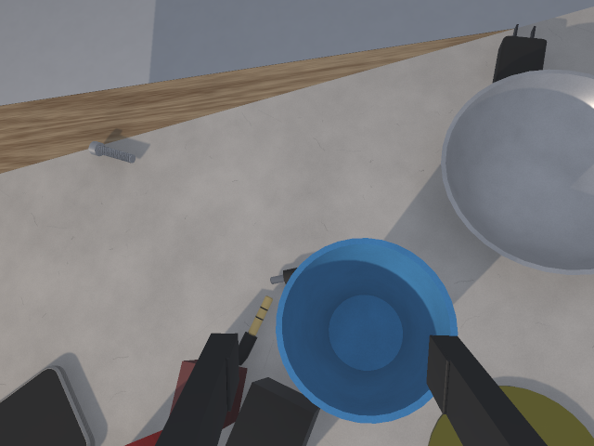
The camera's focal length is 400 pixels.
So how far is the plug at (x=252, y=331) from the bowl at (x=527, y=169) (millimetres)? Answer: Around 232mm, point to point.
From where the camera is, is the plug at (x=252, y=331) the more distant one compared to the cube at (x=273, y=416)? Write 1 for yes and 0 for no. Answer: 1
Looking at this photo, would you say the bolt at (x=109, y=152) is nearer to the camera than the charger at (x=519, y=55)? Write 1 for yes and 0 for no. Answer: 0
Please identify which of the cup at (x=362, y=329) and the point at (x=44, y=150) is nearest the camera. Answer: Pretty sure it's the cup at (x=362, y=329).
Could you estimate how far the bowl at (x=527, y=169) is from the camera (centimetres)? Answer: 29.3cm from the camera.
